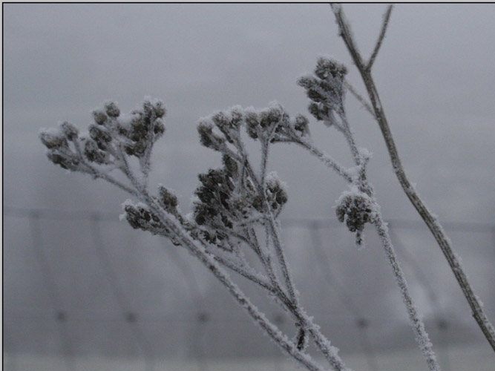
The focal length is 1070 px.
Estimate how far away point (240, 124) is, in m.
0.397
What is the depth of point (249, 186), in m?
0.397
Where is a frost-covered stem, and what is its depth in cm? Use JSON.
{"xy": [308, 361], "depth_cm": 36.9}
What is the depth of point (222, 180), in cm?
39.3
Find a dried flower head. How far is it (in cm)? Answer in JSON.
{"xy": [325, 89], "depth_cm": 40.1}
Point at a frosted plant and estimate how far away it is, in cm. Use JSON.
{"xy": [237, 225], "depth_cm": 39.3}
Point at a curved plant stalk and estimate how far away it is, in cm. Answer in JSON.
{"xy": [368, 212], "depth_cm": 38.0}
